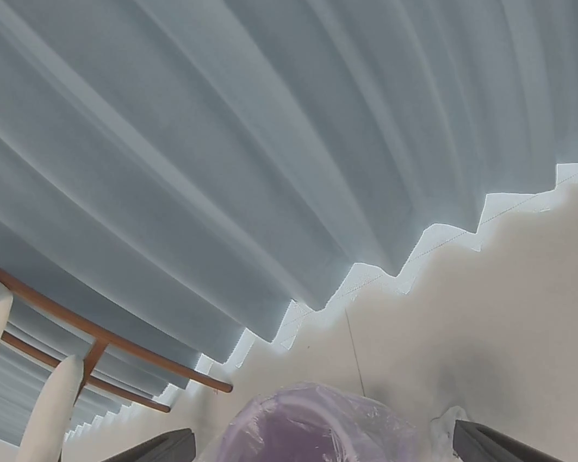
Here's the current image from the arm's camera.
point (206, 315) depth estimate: 760 mm
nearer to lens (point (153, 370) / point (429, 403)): point (429, 403)
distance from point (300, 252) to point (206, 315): 352 mm
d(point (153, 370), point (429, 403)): 794 mm
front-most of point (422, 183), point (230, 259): point (422, 183)
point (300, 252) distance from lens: 611 mm
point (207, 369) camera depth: 848 mm
